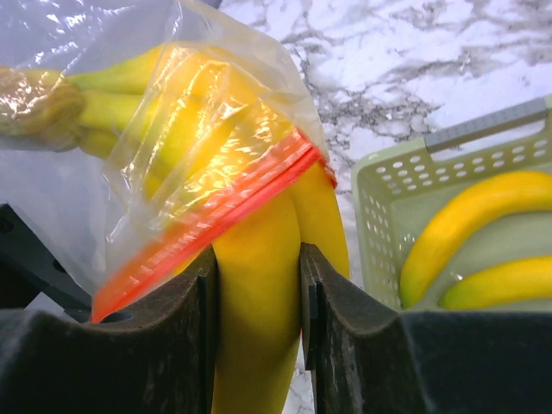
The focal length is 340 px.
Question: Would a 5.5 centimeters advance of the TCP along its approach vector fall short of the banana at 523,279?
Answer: No

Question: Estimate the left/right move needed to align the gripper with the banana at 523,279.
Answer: Close to 18.7 centimeters right.

